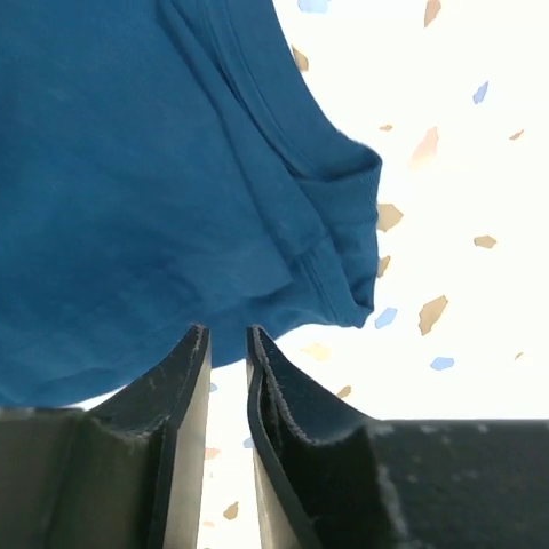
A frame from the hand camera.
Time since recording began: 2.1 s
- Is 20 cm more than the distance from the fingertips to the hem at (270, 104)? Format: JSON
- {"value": true}
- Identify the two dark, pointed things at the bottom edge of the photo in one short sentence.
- They are the jaws of the gripper.
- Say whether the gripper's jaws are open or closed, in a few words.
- Slightly open
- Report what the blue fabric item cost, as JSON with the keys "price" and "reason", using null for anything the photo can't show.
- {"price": null, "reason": "The photo doesn't show what it cost."}
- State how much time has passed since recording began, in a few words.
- 2.1 s
